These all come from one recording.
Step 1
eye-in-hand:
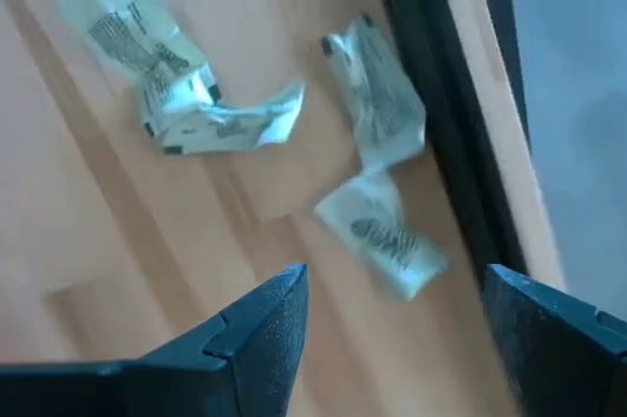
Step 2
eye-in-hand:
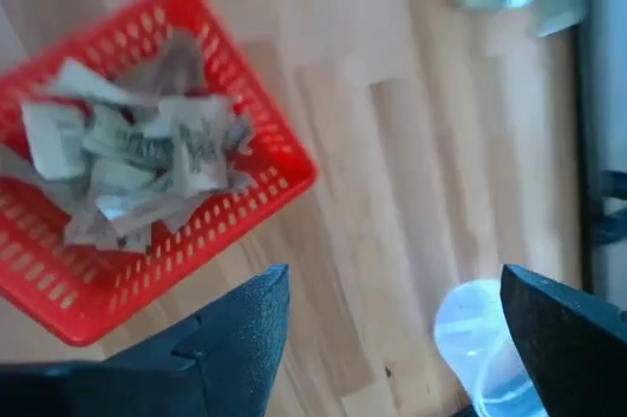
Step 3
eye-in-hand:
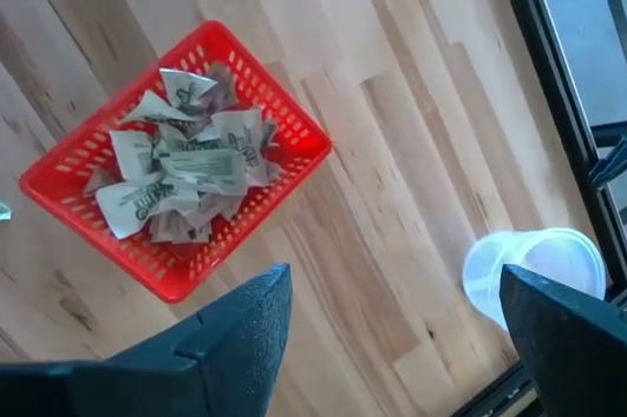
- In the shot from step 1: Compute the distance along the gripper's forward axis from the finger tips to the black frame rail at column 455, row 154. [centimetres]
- 7.1 cm.
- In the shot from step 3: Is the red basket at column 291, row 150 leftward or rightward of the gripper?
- Left.
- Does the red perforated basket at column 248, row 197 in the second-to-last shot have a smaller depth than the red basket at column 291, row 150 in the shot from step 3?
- Yep.
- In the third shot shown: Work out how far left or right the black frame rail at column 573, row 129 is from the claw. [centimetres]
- Right: 20.5 cm.
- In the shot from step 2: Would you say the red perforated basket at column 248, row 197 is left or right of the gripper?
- Left.
